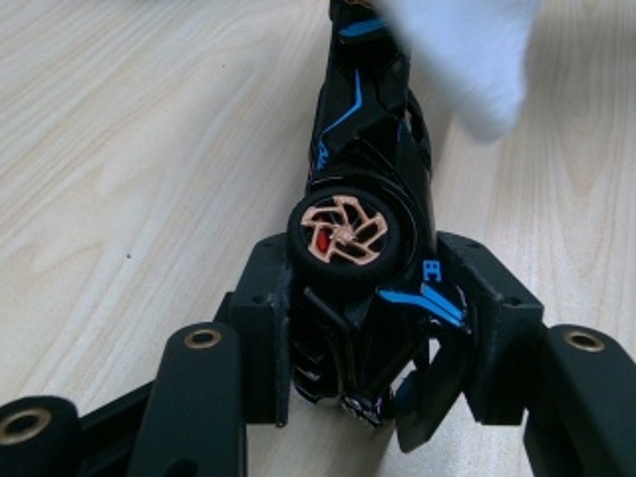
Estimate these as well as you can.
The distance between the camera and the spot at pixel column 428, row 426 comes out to 8.6 cm.
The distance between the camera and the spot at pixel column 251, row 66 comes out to 21.5 cm.
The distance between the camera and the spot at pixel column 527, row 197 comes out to 17.5 cm.
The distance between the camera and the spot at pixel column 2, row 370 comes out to 12.9 cm.
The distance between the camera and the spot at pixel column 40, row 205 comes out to 16.3 cm.
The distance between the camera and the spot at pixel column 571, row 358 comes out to 6.3 cm.
